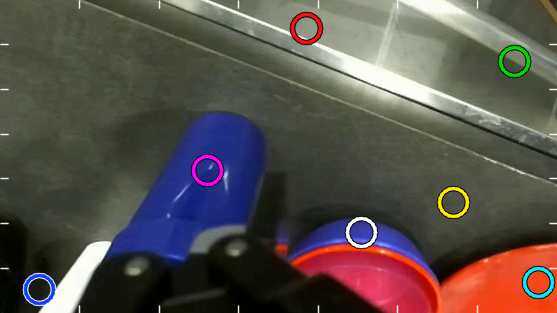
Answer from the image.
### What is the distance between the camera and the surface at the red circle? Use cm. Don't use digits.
forty-one centimetres

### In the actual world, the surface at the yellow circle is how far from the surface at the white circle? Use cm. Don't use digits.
eight centimetres

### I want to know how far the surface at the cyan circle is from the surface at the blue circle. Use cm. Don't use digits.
forty-seven centimetres

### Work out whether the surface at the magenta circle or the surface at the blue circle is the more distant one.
the surface at the blue circle

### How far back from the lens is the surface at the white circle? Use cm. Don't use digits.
forty-one centimetres

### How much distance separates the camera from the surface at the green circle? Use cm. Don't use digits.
forty-two centimetres

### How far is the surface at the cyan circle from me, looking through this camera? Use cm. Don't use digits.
forty-four centimetres

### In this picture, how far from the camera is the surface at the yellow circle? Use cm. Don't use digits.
forty-two centimetres

